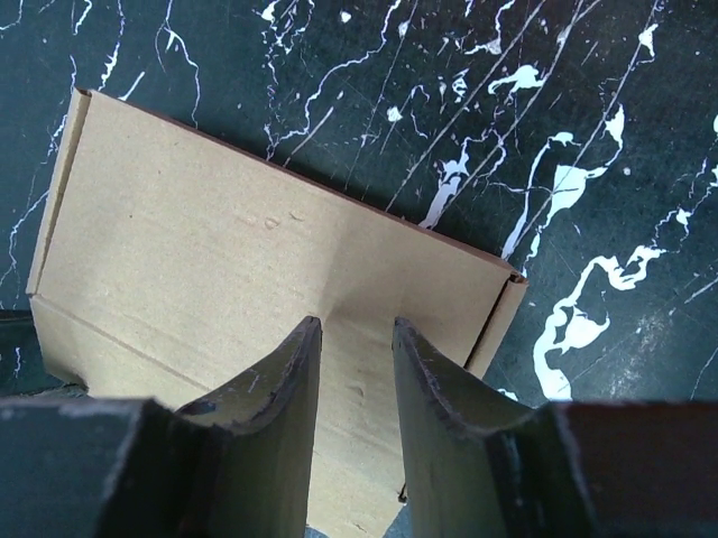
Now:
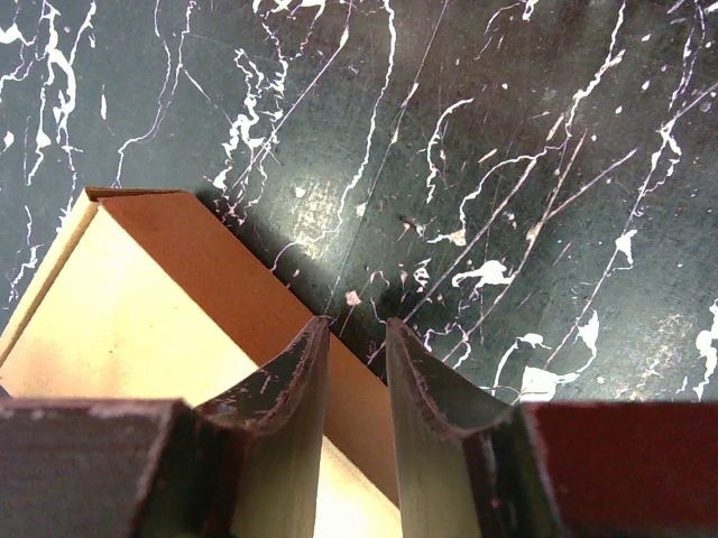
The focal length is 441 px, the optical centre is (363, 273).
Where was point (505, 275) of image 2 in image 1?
[537, 78]
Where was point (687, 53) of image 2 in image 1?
out of view
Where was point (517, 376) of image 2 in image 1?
[549, 175]
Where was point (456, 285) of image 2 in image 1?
[491, 92]
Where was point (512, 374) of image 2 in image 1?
[544, 174]
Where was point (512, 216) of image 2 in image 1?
[543, 22]
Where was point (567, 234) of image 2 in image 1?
[594, 34]
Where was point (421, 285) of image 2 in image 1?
[459, 95]
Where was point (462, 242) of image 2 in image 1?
[498, 51]
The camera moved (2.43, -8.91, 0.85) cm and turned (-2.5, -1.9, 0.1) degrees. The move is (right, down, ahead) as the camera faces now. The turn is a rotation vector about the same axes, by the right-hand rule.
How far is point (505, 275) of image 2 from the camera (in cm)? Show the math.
Same point in image 1: (537, 78)
Lens distortion: small
Without the rotation = (537, 78) rotated by (2.5, 1.9, -0.1) degrees = (558, 51)
Parallax in y = 51 - 275 = -224 px
Pixels from centre = 51 - 273 = -222 px
Depth = (focal length · move down - pixels from centre · move ahead) / parallax = (441 · (-8.91) - (-222) · 0.85) / (-224) = (-3929.31 - (-188.7)) / (-224) = -3740.61 / (-224) = 16.7 cm
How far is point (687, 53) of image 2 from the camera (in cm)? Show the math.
Same point in image 1: out of view, so can't triangulate
Depth by eye ≈ 14.0 cm
